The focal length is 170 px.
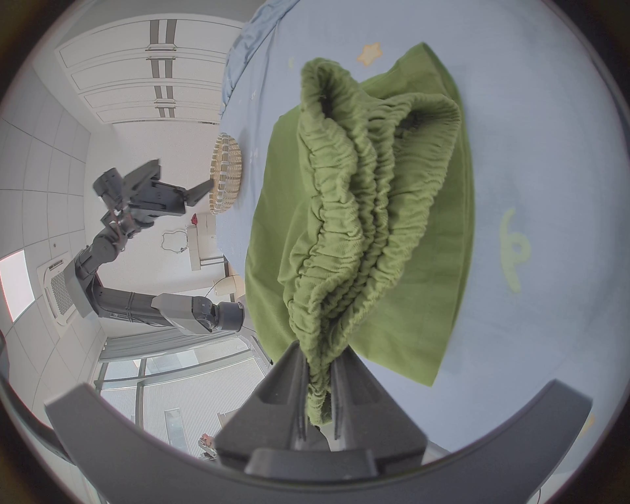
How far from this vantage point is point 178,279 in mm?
2917

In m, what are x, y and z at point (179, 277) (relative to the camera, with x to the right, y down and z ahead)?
(-2.774, 0.512, 2.932)

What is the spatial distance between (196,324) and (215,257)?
3473 mm

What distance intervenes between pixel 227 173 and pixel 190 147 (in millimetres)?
3228

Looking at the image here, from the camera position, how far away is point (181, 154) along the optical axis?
2280 mm

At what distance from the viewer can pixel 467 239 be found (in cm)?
9.2

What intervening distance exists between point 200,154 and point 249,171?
3.274 meters

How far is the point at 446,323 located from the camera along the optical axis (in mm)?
99

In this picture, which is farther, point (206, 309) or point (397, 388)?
point (206, 309)

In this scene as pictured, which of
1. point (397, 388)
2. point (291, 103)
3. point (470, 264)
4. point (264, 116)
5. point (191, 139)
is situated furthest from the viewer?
point (191, 139)

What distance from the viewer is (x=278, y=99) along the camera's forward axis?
27.4 centimetres

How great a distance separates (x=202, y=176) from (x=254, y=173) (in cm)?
331.6

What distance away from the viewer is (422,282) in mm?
116

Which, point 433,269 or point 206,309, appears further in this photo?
point 206,309

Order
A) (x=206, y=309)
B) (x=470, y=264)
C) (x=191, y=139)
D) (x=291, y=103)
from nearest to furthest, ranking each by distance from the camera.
(x=470, y=264), (x=291, y=103), (x=206, y=309), (x=191, y=139)

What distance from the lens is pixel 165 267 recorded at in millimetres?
2715

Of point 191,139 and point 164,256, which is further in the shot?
point 164,256

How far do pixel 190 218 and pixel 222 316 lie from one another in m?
3.362

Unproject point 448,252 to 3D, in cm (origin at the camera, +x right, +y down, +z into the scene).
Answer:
(9.5, 0.0, 10.1)

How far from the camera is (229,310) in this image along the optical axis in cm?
42.4

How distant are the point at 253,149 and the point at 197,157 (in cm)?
327.8

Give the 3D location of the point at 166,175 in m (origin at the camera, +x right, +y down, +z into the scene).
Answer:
(-2.645, -1.387, 2.274)

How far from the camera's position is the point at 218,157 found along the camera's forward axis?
0.552 metres
